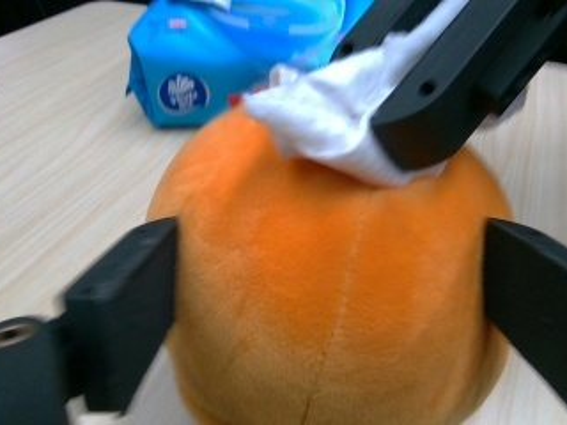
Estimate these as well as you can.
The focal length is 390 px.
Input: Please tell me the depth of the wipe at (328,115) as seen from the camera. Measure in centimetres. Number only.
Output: 7.4
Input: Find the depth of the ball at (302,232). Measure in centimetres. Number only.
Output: 8.5
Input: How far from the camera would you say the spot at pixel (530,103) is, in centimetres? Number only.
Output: 30.6
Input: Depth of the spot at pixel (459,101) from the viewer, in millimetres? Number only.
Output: 74
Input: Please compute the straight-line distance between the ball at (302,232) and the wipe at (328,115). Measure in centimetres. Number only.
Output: 2.6
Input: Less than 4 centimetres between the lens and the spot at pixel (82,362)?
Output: No
